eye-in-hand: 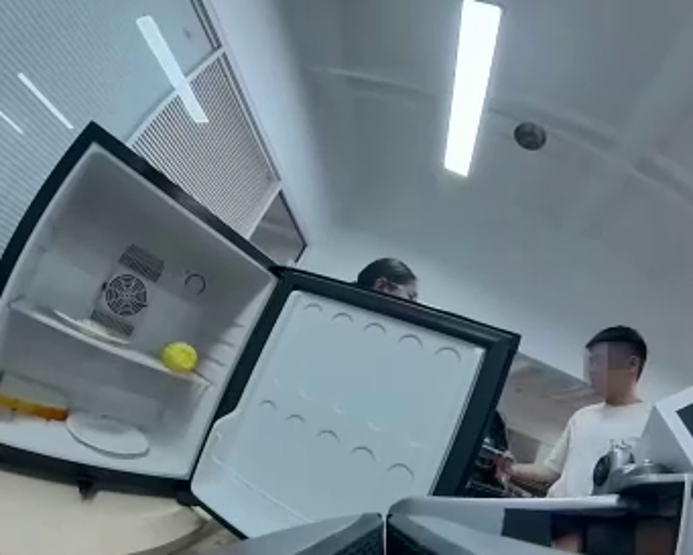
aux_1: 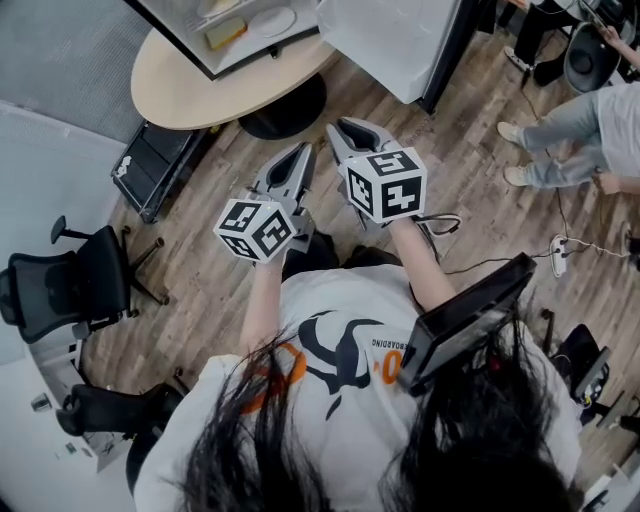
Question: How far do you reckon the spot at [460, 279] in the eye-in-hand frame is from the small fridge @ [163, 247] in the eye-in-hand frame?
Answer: 2.78 m

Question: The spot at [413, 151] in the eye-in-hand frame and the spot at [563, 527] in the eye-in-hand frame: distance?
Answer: 3.23 m

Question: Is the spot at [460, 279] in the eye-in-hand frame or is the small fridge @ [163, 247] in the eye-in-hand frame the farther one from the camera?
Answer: the spot at [460, 279] in the eye-in-hand frame

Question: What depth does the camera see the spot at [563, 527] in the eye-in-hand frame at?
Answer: 0.07 m

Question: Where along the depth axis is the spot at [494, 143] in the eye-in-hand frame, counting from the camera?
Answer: 2.56 m

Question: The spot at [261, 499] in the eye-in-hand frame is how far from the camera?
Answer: 0.36 m

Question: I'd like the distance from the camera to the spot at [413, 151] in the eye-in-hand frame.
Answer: 2.97 m

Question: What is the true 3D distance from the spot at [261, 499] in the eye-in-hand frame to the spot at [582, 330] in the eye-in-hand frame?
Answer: 3.18 m

